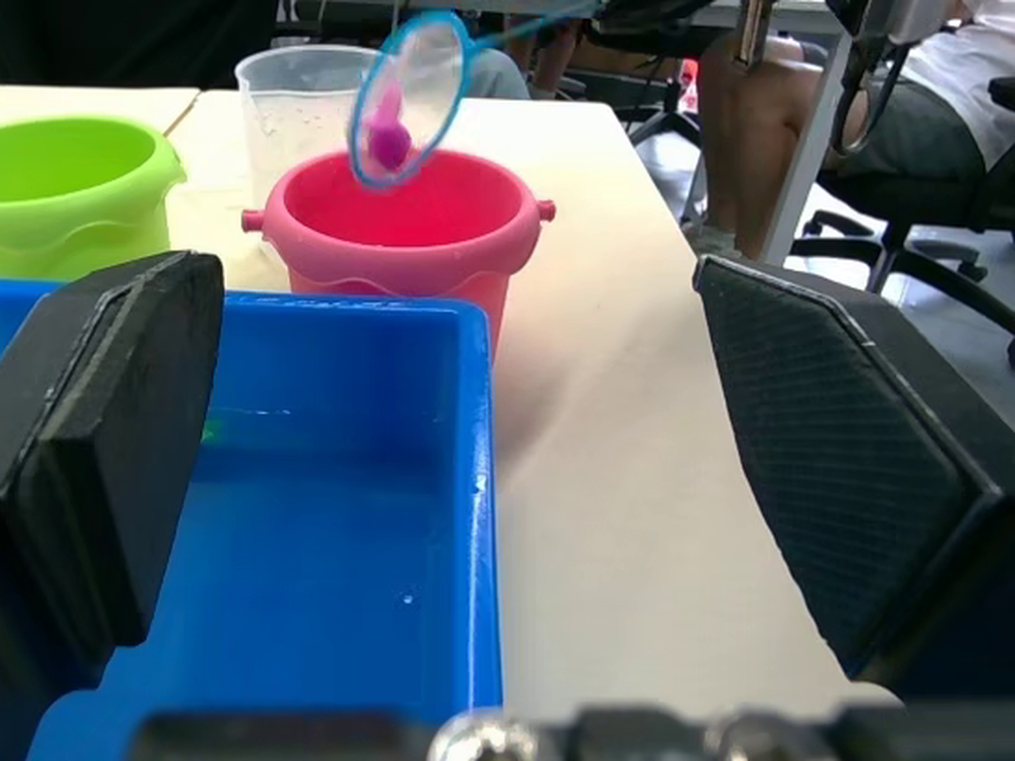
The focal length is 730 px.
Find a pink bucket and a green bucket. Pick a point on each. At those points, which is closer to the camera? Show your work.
Pink bucket: at (461, 221), depth ≈ 34.3 cm
Green bucket: at (32, 221), depth ≈ 29.6 cm
Depths: 29.6 < 34.3
Closer: green bucket
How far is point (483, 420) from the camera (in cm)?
21.6
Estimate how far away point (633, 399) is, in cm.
34.1
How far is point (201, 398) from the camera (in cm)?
8.9
